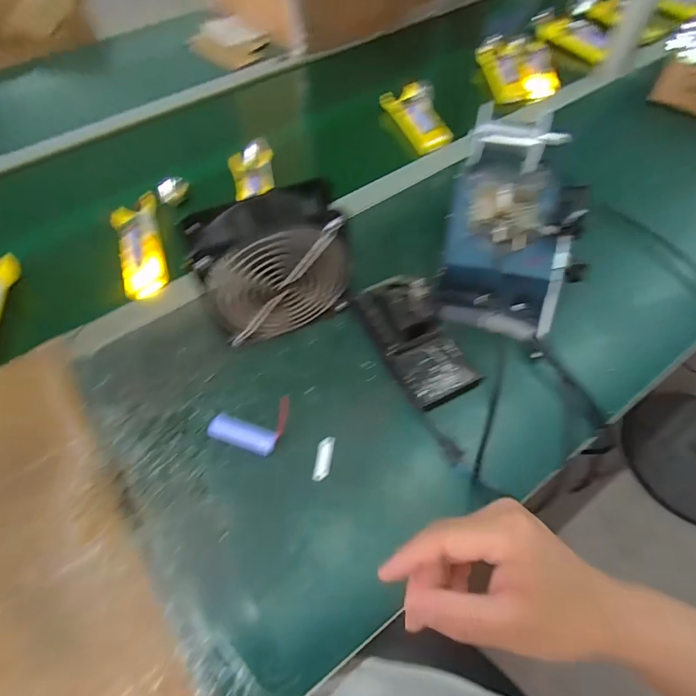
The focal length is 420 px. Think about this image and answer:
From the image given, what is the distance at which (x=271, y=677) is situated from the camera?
310mm

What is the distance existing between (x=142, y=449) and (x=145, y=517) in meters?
0.07

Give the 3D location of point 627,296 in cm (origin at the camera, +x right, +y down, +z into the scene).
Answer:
(36.7, -6.8, 54.7)

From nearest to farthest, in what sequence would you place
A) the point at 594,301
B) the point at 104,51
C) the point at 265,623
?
1. the point at 265,623
2. the point at 594,301
3. the point at 104,51

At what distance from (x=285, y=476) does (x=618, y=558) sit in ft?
3.30

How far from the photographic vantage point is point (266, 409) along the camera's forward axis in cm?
42.0

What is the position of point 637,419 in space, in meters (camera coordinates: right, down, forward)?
(0.782, 0.194, 1.122)

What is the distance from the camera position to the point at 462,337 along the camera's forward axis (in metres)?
0.45

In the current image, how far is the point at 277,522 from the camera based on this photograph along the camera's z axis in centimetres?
37.3

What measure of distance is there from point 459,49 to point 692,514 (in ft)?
4.09

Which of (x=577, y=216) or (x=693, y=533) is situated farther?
(x=693, y=533)

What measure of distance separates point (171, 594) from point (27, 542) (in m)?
0.13

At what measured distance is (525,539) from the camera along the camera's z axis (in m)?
0.21

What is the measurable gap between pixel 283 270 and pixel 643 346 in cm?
46.6

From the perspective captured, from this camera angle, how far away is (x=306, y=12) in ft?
2.33

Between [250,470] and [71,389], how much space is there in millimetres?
211

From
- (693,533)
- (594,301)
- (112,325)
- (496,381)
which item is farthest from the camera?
(693,533)

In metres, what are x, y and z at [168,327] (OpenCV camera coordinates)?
(-0.207, -0.024, 0.477)

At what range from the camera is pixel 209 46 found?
76.1 cm

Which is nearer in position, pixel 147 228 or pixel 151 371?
pixel 151 371

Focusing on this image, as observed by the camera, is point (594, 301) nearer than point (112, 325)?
No

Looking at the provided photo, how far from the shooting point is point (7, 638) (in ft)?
1.01

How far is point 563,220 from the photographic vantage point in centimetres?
41.9
